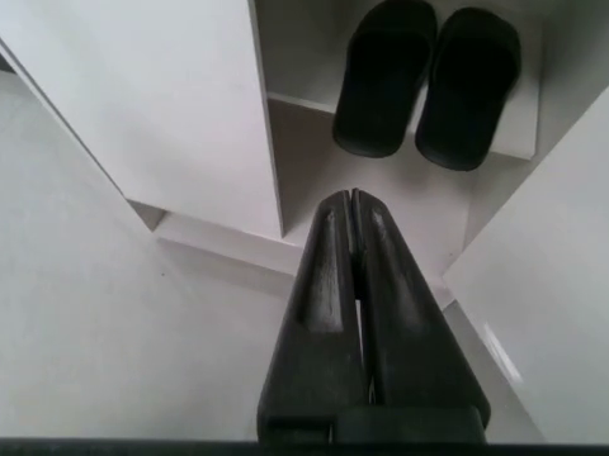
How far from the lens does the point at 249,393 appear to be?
0.642 m

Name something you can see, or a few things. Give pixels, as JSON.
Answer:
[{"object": "black slippers", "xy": [426, 77]}]

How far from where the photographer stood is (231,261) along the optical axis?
2.380 ft

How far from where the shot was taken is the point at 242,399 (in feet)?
2.116

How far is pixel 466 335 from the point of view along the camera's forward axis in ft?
2.158
